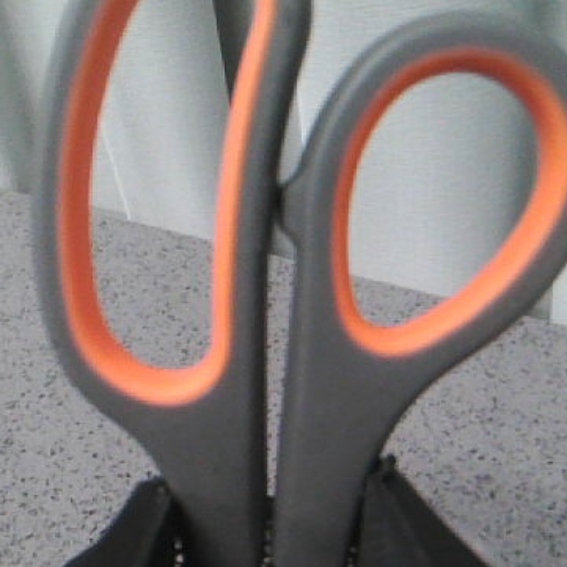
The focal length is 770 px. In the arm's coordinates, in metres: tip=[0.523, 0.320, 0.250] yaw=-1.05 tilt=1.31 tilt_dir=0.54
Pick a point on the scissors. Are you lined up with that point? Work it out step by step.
Scissors: at (296, 292)
Spot straight below the gripper: (274, 532)
Gap right in the image ≈ 0.008 m
Gap up in the image ≈ 0.002 m
Image right, in the arm's axes = (cos(yaw), sin(yaw)) = (cos(-1.05), sin(-1.05)) = (0.498, -0.867)
Image up, in the arm's axes = (-sin(yaw), cos(yaw)) = (0.867, 0.498)
Move = gap right × image right + gap up × image up = 0.008 × (0.498, -0.867) + 0.002 × (0.867, 0.498) = (0.006, -0.006) m
Target = tip + move = (0.523, 0.320) + (0.006, -0.006) = (0.529, 0.314) m
Distance to move = √(0.006² + (-0.006)²) = 0.008 m
Lined up (within 0.02 m)? 0.008 < 0.02, so yes
